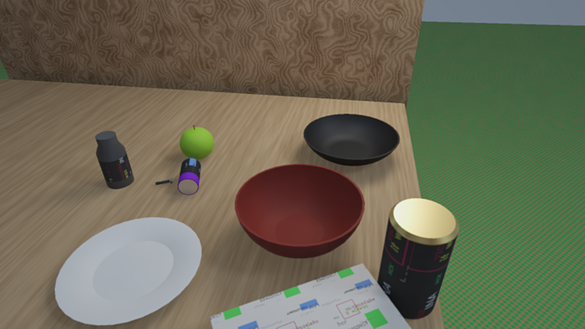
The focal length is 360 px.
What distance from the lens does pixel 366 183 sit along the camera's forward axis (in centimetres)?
61.2

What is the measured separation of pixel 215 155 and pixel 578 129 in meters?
2.258

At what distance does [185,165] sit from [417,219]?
0.395 m

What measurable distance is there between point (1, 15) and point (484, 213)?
5.765 feet

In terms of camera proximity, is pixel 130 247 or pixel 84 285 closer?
pixel 84 285

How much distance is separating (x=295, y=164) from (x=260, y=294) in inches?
7.82

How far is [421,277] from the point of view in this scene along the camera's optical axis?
358mm

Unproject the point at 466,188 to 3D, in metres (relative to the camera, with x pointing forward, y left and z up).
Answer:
(1.623, -0.775, -0.109)

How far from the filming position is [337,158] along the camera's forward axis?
1.987 ft

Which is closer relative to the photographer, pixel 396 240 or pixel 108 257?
pixel 396 240

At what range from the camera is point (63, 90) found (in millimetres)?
981

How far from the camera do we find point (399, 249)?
1.160 ft

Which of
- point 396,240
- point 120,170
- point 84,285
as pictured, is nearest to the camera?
point 396,240

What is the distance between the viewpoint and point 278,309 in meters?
0.372

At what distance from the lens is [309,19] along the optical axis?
33.54 inches

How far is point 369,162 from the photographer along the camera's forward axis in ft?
2.007

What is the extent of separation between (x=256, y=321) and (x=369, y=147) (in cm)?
43.0

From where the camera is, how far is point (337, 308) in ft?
1.220

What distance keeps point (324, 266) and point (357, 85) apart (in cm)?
57.3

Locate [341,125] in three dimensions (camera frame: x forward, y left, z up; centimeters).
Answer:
(74.2, -9.9, 8.0)

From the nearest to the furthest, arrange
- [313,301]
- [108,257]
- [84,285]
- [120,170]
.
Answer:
1. [313,301]
2. [84,285]
3. [108,257]
4. [120,170]

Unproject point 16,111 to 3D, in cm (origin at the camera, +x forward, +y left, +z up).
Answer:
(86.9, 65.8, 12.5)
